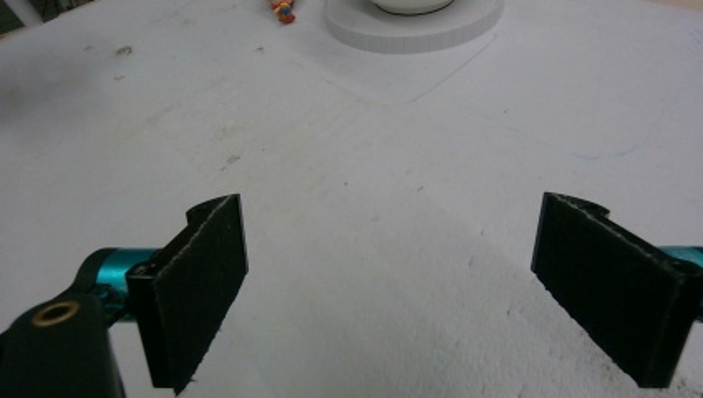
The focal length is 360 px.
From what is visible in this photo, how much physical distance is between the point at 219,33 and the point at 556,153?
330mm

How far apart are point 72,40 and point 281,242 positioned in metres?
0.411

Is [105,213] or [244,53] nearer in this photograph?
[105,213]

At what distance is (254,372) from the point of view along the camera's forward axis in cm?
15.5

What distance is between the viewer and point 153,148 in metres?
0.260

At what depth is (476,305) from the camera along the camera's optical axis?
159mm

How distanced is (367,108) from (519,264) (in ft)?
0.477

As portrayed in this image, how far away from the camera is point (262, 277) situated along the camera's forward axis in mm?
181

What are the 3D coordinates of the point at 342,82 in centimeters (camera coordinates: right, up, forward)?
(-0.7, 9.0, 28.0)

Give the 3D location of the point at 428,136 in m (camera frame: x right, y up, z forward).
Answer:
(0.050, 0.039, 0.231)

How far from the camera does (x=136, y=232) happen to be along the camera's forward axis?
0.211m

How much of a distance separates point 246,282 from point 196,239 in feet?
0.372

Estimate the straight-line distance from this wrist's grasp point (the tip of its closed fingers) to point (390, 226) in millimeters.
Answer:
81

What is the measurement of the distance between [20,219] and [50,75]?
0.207m

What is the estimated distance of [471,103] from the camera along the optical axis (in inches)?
9.69

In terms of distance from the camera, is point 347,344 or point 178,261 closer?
point 178,261

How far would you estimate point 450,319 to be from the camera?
15.5cm

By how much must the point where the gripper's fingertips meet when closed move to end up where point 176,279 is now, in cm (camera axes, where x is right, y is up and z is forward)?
(-4.2, -0.9, -4.4)

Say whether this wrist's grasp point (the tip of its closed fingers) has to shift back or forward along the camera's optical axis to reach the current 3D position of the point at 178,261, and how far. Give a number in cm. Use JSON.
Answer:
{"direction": "back", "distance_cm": 4.3}

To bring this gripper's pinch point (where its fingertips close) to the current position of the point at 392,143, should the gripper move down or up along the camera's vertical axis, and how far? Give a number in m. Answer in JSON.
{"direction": "up", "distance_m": 0.042}

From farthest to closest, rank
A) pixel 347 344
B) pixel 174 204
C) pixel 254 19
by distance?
pixel 254 19, pixel 174 204, pixel 347 344

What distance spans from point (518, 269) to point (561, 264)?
8.6 cm

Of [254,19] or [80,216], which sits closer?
[80,216]

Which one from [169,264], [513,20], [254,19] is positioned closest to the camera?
[169,264]

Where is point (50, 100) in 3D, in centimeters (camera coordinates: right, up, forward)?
(-27.7, 9.0, 32.9)

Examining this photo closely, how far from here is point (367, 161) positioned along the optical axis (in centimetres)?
22.4

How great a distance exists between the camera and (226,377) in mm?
155
